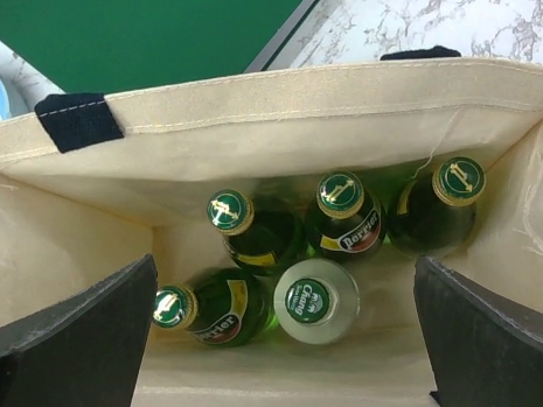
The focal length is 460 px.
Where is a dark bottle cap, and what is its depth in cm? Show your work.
Pixel: (228, 209)
Edge pixels: (213, 194), (247, 228)
Size in the image = √((247 - 213)² + (228 - 194)²) = 48 px
Actual size ≈ 2.9 cm
Distance = focal length × actual size / size in the image = 460 × 2.9 / 48 = 27.8 cm
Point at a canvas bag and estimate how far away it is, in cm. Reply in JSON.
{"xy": [26, 223], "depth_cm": 28.0}
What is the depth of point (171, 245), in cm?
45.5
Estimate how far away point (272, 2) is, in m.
0.462
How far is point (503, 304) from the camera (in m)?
0.103
